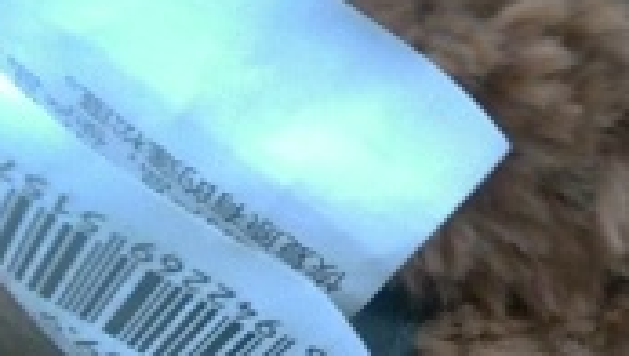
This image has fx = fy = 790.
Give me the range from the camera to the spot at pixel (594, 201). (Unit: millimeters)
Its depth is about 77 mm.
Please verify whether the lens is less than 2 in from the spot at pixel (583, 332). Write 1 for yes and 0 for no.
0
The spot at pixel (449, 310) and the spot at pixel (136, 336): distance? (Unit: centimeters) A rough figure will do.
About 3 cm apart.
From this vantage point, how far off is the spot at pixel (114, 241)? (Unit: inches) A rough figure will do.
Depth: 3 in.
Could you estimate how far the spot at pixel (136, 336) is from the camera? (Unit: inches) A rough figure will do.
3 in from the camera.
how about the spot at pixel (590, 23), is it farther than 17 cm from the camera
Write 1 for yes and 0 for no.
0
